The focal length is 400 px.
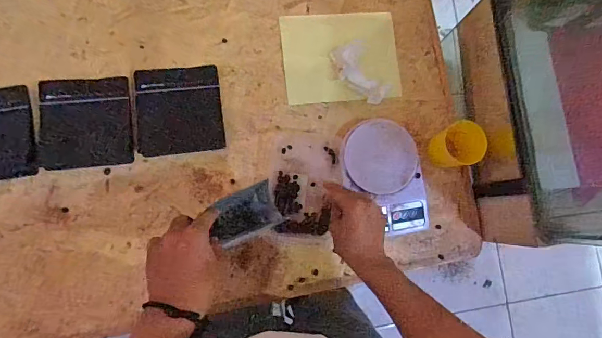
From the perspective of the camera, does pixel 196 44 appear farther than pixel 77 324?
Yes

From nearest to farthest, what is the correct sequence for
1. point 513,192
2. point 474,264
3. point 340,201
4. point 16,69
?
point 340,201 → point 513,192 → point 16,69 → point 474,264

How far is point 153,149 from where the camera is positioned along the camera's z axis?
0.671 metres

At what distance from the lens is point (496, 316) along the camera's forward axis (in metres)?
1.434

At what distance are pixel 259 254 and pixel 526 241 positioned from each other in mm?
420

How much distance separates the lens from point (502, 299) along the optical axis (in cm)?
141.9

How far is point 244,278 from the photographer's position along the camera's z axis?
2.120 feet

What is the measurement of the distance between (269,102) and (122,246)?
1.085 ft

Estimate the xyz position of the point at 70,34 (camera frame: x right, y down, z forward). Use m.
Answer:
(-0.387, -0.228, 0.690)

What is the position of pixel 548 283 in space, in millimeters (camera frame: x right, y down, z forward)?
(925, 430, 1436)

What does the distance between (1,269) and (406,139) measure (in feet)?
2.170

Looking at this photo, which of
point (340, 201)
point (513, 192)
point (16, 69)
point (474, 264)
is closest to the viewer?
point (340, 201)

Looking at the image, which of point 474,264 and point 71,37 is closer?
point 71,37

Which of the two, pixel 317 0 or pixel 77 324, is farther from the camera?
pixel 317 0

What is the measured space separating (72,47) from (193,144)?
0.261 m

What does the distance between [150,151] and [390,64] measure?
44.8cm

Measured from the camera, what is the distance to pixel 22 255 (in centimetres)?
64.3

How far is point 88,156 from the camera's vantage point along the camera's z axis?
662 millimetres

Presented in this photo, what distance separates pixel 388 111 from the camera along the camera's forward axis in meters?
0.704

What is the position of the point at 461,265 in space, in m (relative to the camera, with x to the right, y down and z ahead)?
(0.581, 0.350, 1.410)

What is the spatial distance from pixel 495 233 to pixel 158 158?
58.0cm

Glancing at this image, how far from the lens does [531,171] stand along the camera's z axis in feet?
1.841

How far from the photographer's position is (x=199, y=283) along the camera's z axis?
42.1 cm
